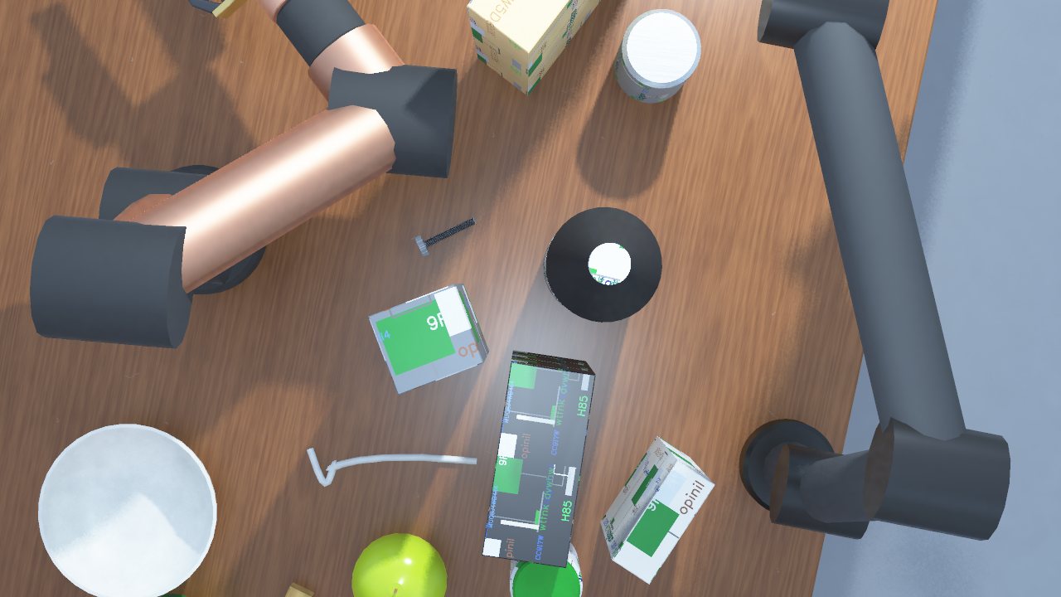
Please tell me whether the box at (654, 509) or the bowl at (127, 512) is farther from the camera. bowl
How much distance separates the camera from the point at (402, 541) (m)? 1.40
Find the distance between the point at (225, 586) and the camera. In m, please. 1.46
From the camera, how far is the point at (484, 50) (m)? 1.36
